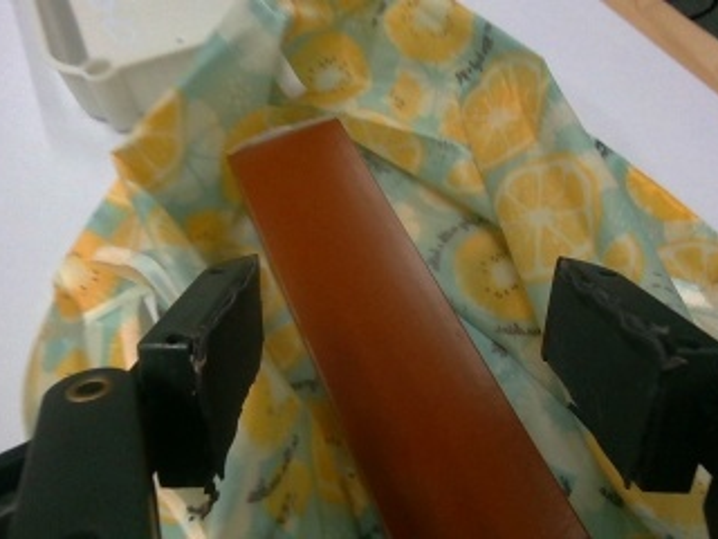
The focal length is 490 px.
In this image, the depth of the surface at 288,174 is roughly 18.5 cm.
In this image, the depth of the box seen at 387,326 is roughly 15.6 cm.
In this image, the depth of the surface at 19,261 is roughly 22.7 cm.
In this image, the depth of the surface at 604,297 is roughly 8.2 cm.
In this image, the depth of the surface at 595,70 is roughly 31.3 cm.
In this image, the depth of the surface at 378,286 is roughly 16.2 cm.
